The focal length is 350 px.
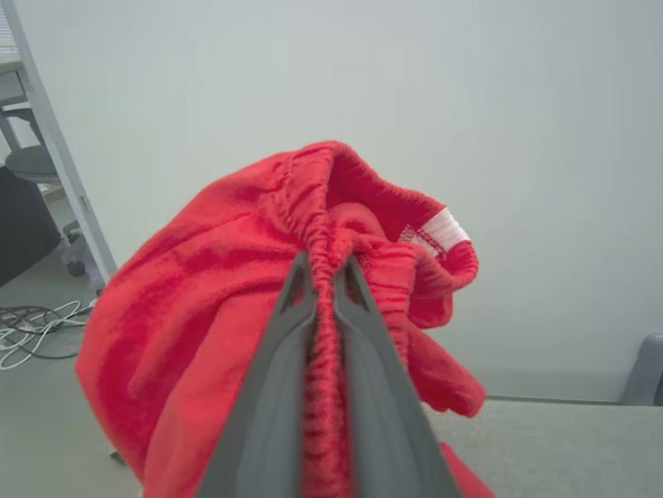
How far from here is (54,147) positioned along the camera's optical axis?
62.2 centimetres

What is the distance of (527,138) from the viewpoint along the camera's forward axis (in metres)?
0.431

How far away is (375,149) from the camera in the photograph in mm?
478

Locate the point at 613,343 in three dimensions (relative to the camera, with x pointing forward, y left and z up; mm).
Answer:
(543, -457, -153)

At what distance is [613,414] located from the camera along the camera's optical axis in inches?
12.15

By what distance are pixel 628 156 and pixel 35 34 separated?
0.855 metres

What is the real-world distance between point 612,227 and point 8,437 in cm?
130.0

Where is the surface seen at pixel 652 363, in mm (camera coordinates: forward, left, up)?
(539, -523, -187)

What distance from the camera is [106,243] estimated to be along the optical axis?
672 mm

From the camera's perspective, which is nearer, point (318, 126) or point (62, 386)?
point (318, 126)

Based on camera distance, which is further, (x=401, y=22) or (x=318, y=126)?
(x=318, y=126)

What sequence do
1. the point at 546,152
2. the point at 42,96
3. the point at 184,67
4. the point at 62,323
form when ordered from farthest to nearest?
the point at 62,323 > the point at 42,96 > the point at 184,67 > the point at 546,152

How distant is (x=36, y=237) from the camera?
1.571m

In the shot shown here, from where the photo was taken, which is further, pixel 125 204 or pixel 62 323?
pixel 62 323

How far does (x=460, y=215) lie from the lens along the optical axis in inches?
19.58

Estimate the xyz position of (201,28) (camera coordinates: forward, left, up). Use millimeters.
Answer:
(448, 175, 297)

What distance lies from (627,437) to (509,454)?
0.344ft

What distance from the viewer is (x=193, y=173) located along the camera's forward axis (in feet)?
1.823

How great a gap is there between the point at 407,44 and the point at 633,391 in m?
0.678

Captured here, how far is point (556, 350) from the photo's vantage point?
571 millimetres

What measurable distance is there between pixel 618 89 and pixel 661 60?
0.050 meters

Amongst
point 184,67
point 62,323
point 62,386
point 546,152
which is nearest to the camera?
point 546,152

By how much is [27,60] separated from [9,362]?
0.971 m
